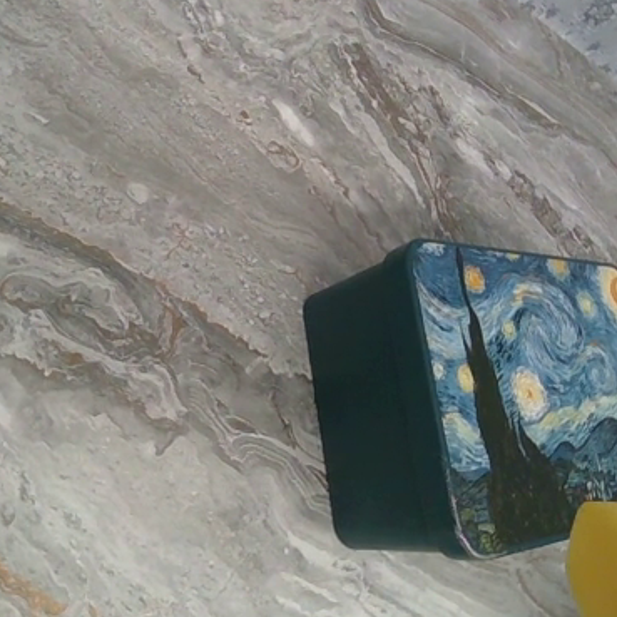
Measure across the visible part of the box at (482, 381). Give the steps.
Real size ~ 12.6 cm
Edge pixels: (453, 245), (519, 551)
Size in pixels = sqrt((519 - 453)**2 + (551 - 245)**2) = 313 px
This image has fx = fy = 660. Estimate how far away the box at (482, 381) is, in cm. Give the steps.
Depth = focal length * real size / size in pixels = 660 * 12.6 / 313 = 26.6 cm
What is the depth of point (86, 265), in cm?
27.7
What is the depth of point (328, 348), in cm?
31.1
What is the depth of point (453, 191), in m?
0.43
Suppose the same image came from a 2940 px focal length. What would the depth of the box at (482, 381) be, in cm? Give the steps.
Depth = focal length * real size / size in pixels = 2940 * 12.6 / 313 = 118.4 cm
